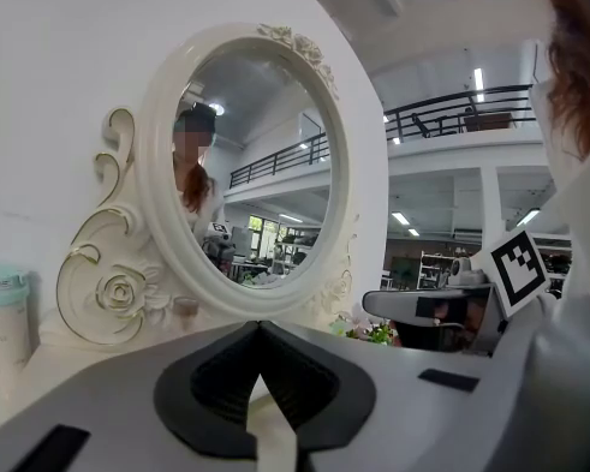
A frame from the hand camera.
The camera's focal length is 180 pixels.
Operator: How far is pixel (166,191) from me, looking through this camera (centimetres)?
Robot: It's 18.5 cm away.
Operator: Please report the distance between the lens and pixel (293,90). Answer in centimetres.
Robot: Its depth is about 39.9 cm.
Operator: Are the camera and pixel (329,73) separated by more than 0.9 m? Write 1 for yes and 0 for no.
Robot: 0
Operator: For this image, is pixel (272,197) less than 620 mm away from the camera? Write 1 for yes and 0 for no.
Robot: 1
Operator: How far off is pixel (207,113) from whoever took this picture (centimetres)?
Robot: 24.1 cm or so.
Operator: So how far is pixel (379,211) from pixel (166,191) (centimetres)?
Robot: That's roughly 83.3 cm.
